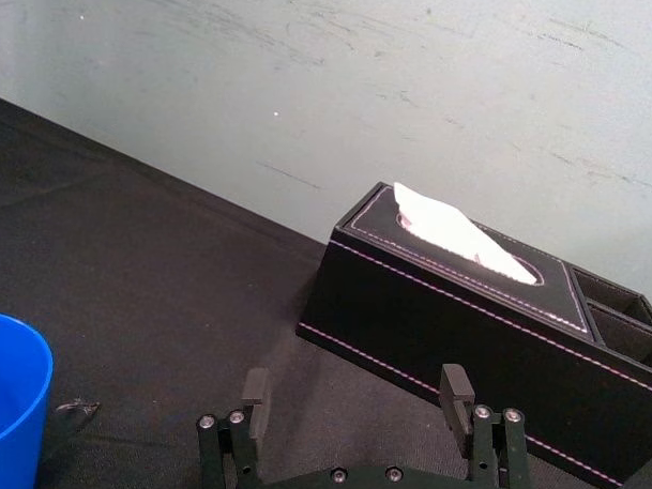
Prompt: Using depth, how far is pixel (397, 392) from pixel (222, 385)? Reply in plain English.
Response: Approximately 124 millimeters.

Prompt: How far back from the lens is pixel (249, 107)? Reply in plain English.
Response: It's 696 millimeters away.

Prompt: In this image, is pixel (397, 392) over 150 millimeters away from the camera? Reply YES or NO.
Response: YES

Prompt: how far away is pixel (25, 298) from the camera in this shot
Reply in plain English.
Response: Its depth is about 269 millimeters.

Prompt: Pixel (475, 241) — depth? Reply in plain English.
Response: Close to 300 millimeters.

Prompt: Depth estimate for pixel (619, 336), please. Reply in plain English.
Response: Pixel (619, 336) sits about 320 millimeters away.

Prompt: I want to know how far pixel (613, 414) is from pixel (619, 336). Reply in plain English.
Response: About 90 millimeters.

